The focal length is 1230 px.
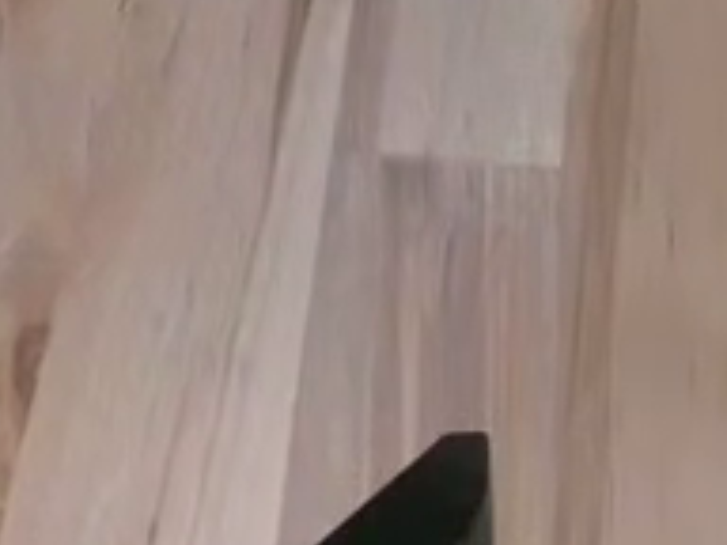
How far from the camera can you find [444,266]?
22.4 centimetres

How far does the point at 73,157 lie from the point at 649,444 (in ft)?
0.395

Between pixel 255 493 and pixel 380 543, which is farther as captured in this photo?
pixel 255 493

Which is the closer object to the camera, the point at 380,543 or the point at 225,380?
the point at 380,543

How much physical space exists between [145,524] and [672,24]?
141mm

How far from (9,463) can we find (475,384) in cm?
7.9

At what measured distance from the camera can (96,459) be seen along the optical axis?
212mm

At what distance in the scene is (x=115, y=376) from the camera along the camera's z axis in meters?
0.219

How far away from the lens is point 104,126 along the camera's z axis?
0.800ft

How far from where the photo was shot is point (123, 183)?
237mm

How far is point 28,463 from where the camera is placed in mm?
213

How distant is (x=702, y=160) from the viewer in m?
0.231

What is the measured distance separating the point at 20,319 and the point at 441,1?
0.103 metres

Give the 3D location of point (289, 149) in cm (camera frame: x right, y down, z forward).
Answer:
(-1.3, -2.4, 23.9)

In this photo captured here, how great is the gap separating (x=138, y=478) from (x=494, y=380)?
6.2 cm

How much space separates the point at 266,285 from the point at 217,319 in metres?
0.011

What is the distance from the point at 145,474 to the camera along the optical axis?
0.689 feet

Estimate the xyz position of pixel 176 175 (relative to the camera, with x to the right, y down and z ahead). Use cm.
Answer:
(-3.4, -1.8, 23.8)

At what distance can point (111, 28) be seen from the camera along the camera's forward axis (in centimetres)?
25.5

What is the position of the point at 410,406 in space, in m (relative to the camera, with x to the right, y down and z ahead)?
(0.009, 0.023, 0.212)
